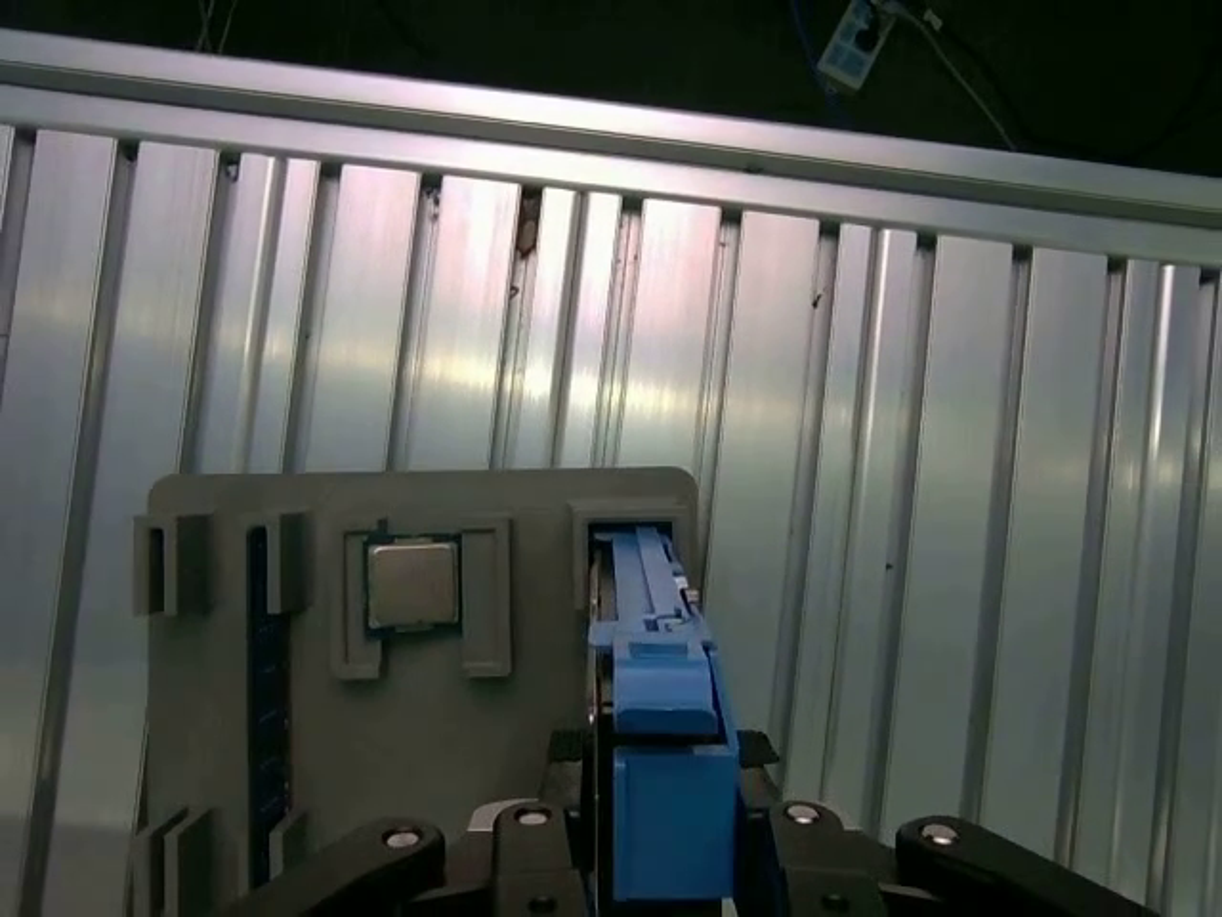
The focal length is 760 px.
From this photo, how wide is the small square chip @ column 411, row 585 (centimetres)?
Something like 3.3 cm.
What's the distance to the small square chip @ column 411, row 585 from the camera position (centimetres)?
Roughly 27.7 cm from the viewpoint.
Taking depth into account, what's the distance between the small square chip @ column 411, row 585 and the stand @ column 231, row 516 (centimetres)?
Somewhere around 7.4 cm.
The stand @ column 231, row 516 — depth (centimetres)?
Somewhere near 28.3 cm.
